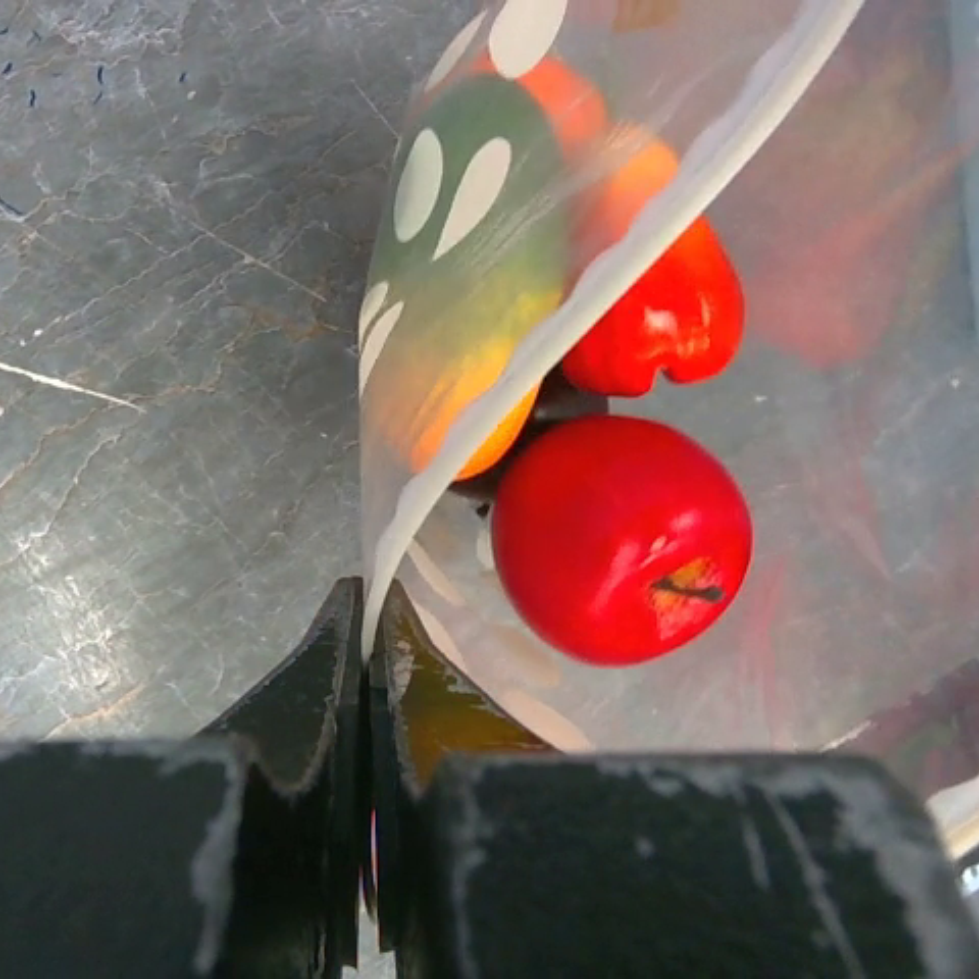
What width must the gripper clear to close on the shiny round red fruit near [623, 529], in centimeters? 7.3
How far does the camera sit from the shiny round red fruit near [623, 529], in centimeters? 21.7
